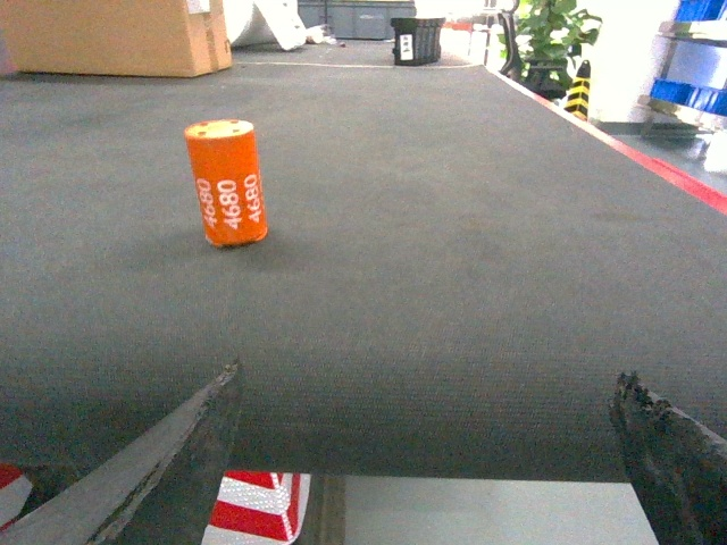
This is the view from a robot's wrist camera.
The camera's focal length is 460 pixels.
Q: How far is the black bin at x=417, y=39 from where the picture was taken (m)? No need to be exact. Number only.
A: 1.37
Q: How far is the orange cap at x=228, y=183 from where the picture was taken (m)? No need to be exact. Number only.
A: 0.30
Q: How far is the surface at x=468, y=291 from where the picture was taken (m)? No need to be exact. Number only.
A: 0.29
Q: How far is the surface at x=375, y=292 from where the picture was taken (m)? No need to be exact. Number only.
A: 0.28
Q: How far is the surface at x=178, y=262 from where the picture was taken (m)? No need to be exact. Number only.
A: 0.31
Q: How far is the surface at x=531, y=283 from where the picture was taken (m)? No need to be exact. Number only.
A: 0.29
